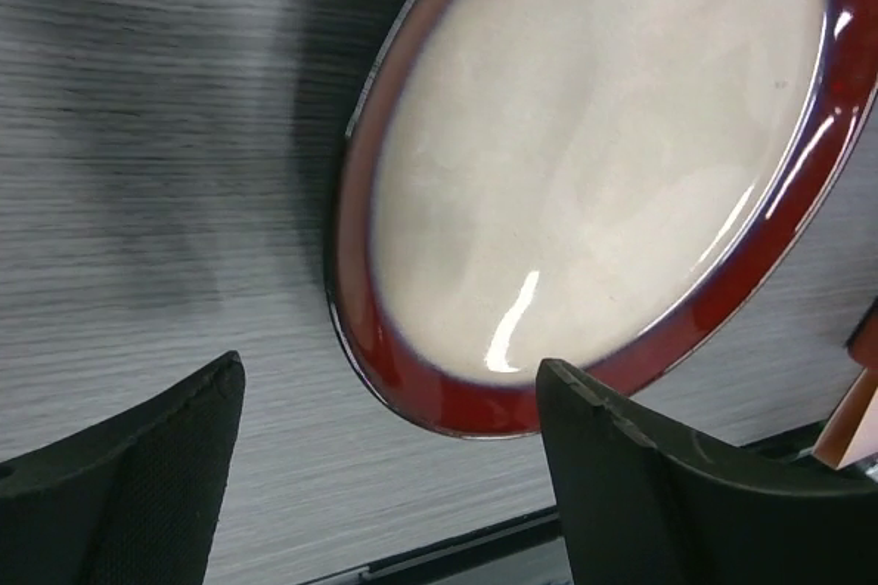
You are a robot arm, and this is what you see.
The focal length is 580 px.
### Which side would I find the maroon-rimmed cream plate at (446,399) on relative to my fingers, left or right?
I'd say right.

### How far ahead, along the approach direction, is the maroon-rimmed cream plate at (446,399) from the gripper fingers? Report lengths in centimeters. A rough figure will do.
2 centimeters more.

